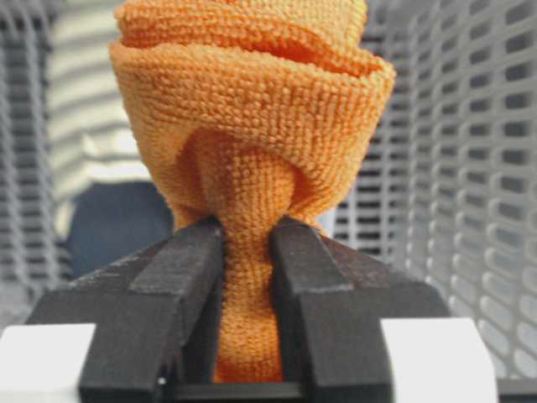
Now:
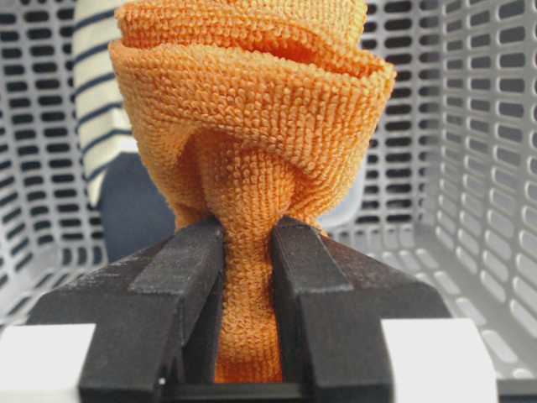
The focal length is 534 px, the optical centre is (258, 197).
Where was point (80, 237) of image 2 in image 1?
[46, 276]
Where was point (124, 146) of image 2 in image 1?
[95, 172]
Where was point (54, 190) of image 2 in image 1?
[22, 226]
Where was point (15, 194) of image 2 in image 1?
out of view
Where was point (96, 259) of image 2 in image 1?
hidden
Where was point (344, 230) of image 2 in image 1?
hidden
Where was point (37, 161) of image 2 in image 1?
[6, 196]
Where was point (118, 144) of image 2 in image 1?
[89, 171]
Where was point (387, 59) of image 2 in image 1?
hidden
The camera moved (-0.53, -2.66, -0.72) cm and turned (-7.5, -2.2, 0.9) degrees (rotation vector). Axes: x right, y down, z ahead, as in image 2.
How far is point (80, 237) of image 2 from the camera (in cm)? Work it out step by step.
In image 1: (46, 276)
Lens distortion: small
Without the rotation = (46, 276) rotated by (7.5, 2.2, -0.9) degrees = (72, 208)
Shift in y = 208 - 237 = -29 px
Pixels from centre = 208 - 197 = 11 px
Depth = (focal length · move down - pixels from centre · move ahead) / shift = (534 · (-2.66) - 11 · (-0.72)) / (-29) = (-1420.44 - (-7.92)) / (-29) = -1412.52 / (-29) = 48.7 cm
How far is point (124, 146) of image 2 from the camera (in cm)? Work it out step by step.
In image 1: (95, 172)
Lens distortion: small
Without the rotation = (95, 172) rotated by (7.5, 2.2, -0.9) degrees = (114, 104)
Shift in y = 104 - 146 = -42 px
Pixels from centre = 104 - 197 = -93 px
Depth = (focal length · move down - pixels from centre · move ahead) / shift = (534 · (-2.66) - (-93) · (-0.72)) / (-42) = (-1420.44 - 66.96) / (-42) = -1487.4 / (-42) = 35.4 cm
